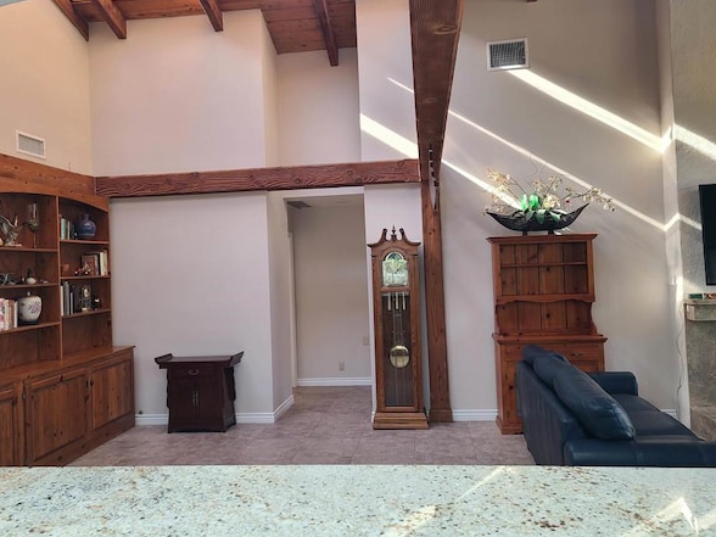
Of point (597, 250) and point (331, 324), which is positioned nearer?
point (597, 250)

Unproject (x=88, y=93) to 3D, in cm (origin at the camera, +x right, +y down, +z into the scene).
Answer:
(-288, -187, 540)

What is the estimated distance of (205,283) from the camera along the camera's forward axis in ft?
17.4

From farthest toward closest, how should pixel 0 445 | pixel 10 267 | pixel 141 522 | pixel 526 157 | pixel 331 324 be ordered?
pixel 331 324
pixel 526 157
pixel 10 267
pixel 0 445
pixel 141 522

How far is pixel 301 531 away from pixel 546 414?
8.05ft

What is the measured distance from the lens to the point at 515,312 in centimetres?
503

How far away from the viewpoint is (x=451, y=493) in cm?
111

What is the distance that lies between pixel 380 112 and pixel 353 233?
6.96 ft

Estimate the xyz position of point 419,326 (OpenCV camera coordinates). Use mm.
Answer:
(597, 567, 4959)

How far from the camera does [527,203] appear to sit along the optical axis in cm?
473

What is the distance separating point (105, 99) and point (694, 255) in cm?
607

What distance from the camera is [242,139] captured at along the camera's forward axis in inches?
208

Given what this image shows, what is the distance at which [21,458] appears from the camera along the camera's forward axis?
3.74 meters

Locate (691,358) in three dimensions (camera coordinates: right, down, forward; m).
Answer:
(3.03, 0.82, 4.66)

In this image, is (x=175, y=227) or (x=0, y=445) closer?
(x=0, y=445)

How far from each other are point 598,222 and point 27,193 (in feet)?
17.2

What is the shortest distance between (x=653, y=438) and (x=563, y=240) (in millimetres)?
2270

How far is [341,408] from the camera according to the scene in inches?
226

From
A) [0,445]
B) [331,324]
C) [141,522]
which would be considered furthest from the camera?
[331,324]

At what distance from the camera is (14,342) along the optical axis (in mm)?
4345

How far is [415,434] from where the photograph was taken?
15.4ft

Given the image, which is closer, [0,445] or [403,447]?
[0,445]

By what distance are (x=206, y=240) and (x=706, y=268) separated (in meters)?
4.80
